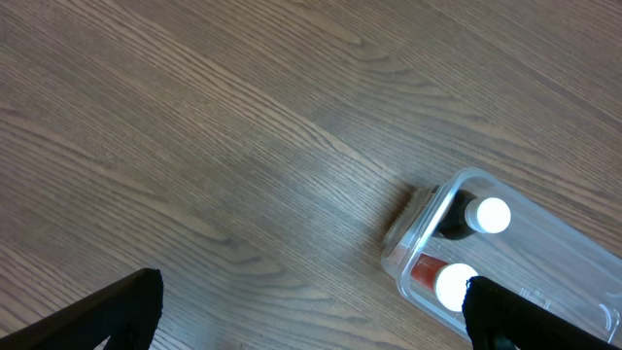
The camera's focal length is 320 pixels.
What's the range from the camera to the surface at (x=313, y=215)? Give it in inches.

14.1 in

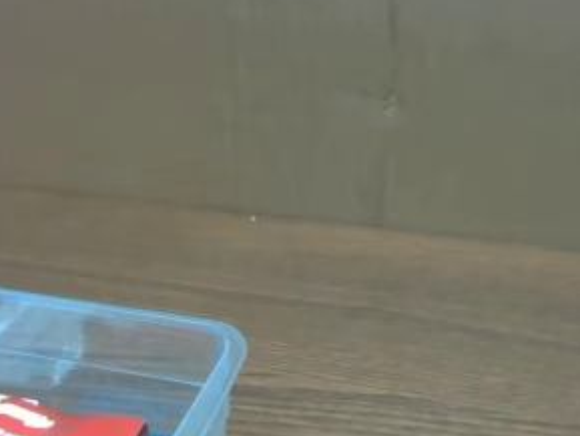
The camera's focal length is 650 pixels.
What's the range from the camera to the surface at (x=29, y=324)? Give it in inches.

12.5 in

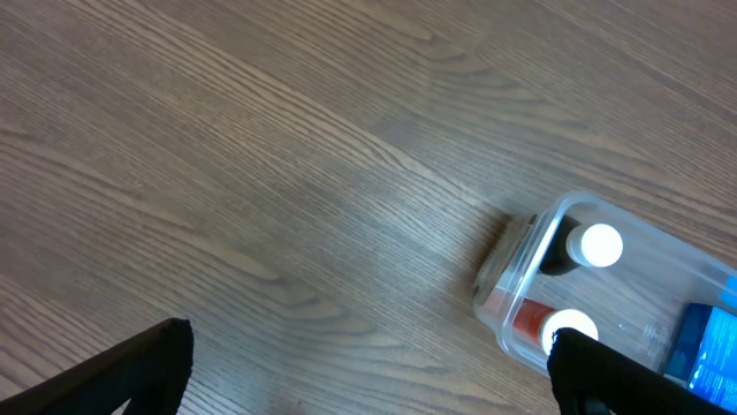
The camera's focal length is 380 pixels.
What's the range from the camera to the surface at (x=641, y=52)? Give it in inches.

15.4 in

